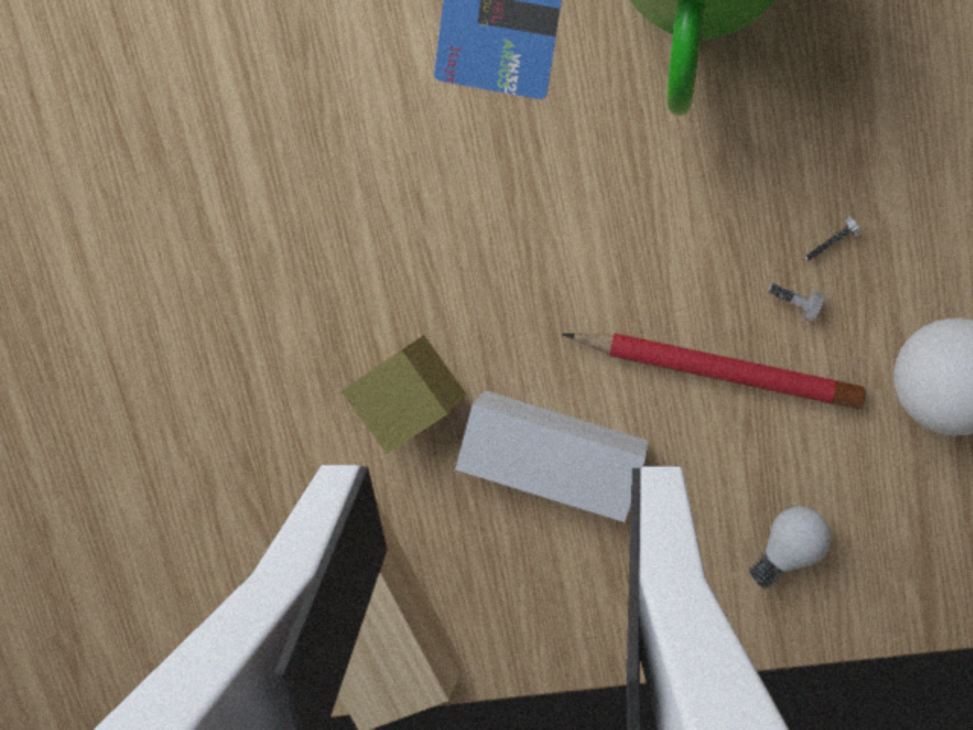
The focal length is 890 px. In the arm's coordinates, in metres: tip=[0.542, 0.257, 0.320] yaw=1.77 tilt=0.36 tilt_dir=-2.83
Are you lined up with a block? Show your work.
Block: at (551, 455)
Going straight down, the gripper lands at: (639, 252)
Gap right in the picture ≈ -0.041 m
Gap up in the picture ≈ -0.094 m
Picture right, in the arm's axes = (cos(yaw), sin(yaw)) = (cos(1.77), sin(1.77)) = (-0.198, 0.980)
Picture up, in the arm's axes = (-sin(yaw), cos(yaw)) = (-0.980, -0.198)
Move = gap right * picture right + gap up * picture up = -0.041 * (-0.198, 0.980) + (-0.094) * (-0.980, -0.198) = (0.100, -0.022) m
New position = tip + move = (0.542, 0.257) + (0.100, -0.022) = (0.642, 0.235) m
Distance to move = sqrt(0.100^2 + (-0.022)^2) = 0.102 m
Lined up (within 0.02 m)? 0.102 >= 0.02, so no
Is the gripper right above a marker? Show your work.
Marker: at (725, 368)
Going straight down, the gripper lands at: (639, 252)
Gap right in the picture ≈ 0.041 m
Gap up in the picture ≈ -0.053 m
Picture right, in the arm's axes = (cos(yaw), sin(yaw)) = (cos(1.77), sin(1.77)) = (-0.198, 0.980)
Picture up, in the arm's axes = (-sin(yaw), cos(yaw)) = (-0.980, -0.198)
Move = gap right * picture right + gap up * picture up = 0.041 * (-0.198, 0.980) + (-0.053) * (-0.980, -0.198) = (0.044, 0.051) m
New position = tip + move = (0.542, 0.257) + (0.044, 0.051) = (0.586, 0.308) m
Distance to move = sqrt(0.044^2 + 0.051^2) = 0.067 m
Lined up (within 0.02 m)? 0.067 >= 0.02, so no
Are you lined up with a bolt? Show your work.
Bolt: at (798, 300)
Going straight down, the gripper lands at: (639, 252)
Gap right in the picture ≈ 0.074 m
Gap up in the picture ≈ -0.021 m
Picture right, in the arm's axes = (cos(yaw), sin(yaw)) = (cos(1.77), sin(1.77)) = (-0.198, 0.980)
Picture up, in the arm's axes = (-sin(yaw), cos(yaw)) = (-0.980, -0.198)
Move = gap right * picture right + gap up * picture up = 0.074 * (-0.198, 0.980) + (-0.021) * (-0.980, -0.198) = (0.006, 0.077) m
New position = tip + move = (0.542, 0.257) + (0.006, 0.077) = (0.548, 0.334) m
Distance to move = sqrt(0.006^2 + 0.077^2) = 0.077 m
Lined up (within 0.02 m)? 0.077 >= 0.02, so no
